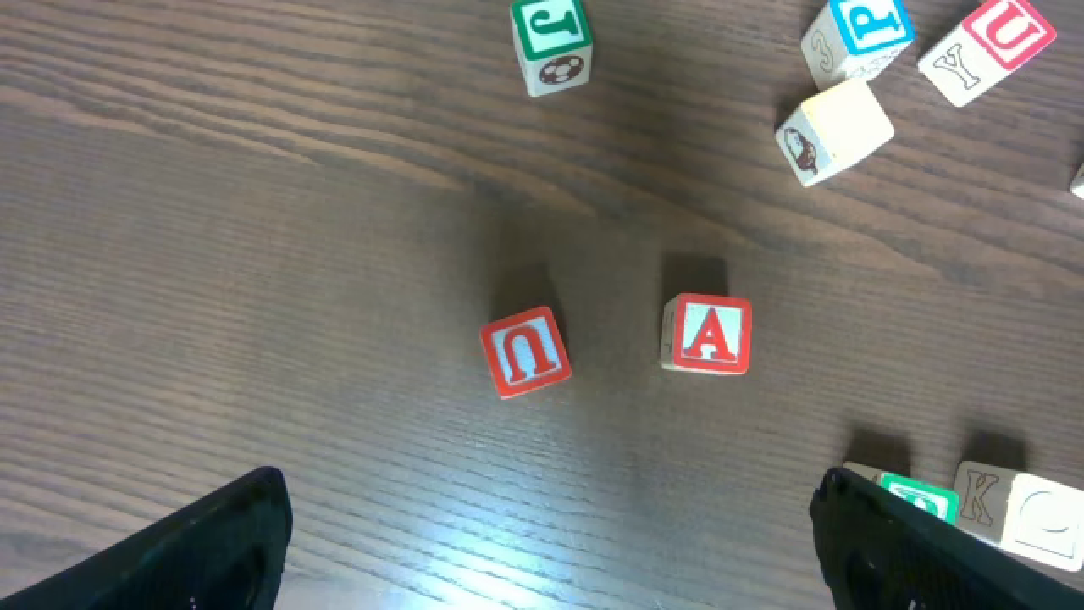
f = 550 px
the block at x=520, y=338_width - 3.0 centimeters
